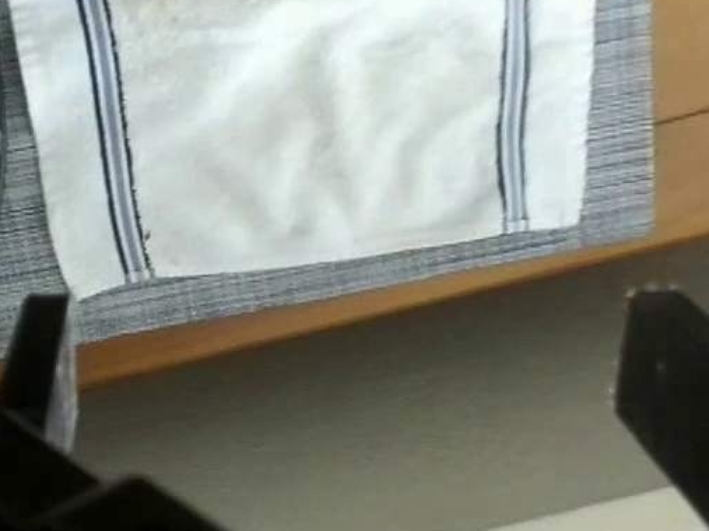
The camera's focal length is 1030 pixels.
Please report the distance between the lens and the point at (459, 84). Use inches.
23.4in

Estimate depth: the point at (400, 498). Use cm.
63.6cm

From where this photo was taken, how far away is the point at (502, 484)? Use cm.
63.8cm

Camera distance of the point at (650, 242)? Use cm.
67.8cm

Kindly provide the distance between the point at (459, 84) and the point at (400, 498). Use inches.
9.7in

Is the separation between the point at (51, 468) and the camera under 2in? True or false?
False

